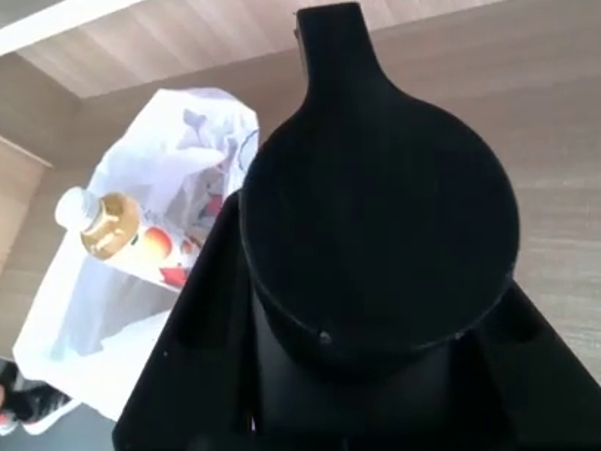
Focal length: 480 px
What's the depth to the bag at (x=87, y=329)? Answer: About 522 mm
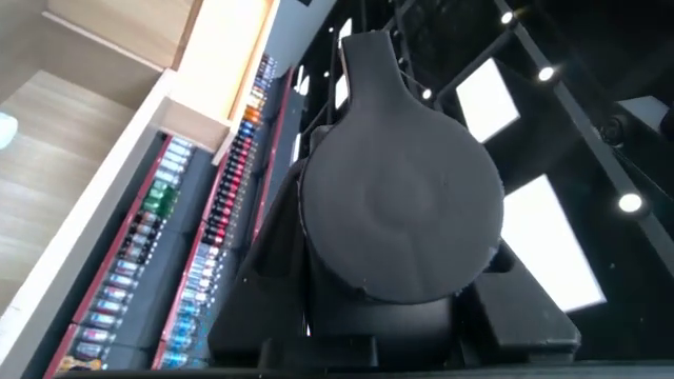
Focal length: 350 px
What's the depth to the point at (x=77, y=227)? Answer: About 452 mm
